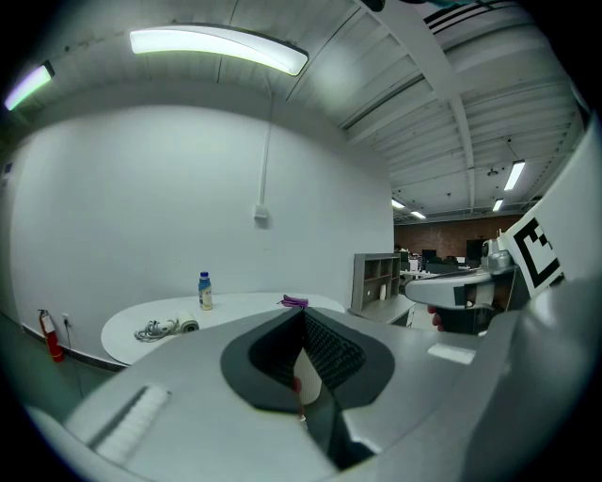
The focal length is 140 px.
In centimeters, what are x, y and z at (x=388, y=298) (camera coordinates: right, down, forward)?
(127.1, 87.9, 175.7)

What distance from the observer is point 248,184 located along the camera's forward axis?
3.301 ft

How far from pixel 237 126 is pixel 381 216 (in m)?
2.032

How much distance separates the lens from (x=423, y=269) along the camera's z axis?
327.6 cm

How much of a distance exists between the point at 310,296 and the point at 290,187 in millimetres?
897

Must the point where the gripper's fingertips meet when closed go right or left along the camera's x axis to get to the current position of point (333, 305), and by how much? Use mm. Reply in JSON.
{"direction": "right", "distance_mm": 200}

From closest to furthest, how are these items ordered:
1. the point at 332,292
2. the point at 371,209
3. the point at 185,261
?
the point at 185,261
the point at 332,292
the point at 371,209

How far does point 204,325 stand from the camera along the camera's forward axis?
0.494 metres

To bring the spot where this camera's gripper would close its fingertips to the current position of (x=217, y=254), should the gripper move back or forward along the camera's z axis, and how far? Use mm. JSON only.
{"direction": "forward", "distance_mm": 788}

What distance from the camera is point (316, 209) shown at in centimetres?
130.0

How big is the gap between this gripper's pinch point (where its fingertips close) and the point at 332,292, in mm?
1400

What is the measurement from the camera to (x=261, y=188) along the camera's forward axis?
1052 mm

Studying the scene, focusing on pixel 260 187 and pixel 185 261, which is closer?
pixel 185 261

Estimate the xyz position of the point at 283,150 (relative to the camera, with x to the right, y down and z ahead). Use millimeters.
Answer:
(-151, -787, 1149)

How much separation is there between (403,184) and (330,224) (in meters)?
2.714

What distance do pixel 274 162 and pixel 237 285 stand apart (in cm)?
102.5

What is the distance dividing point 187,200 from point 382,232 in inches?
87.69

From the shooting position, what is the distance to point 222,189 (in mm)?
914

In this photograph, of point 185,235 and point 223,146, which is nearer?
point 185,235

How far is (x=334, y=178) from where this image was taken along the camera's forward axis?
143.1 centimetres

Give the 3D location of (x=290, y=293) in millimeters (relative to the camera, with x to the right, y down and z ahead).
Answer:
(-79, 425, 1043)

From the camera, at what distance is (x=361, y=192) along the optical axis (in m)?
1.656

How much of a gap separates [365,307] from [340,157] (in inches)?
71.23

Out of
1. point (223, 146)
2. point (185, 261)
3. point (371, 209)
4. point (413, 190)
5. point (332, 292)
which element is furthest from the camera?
point (413, 190)

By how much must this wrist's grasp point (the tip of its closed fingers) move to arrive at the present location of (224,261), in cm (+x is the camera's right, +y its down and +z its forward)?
(-54.1, 11.0, 80.7)

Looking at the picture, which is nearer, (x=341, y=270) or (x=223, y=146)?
(x=223, y=146)

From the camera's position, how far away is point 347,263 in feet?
4.877
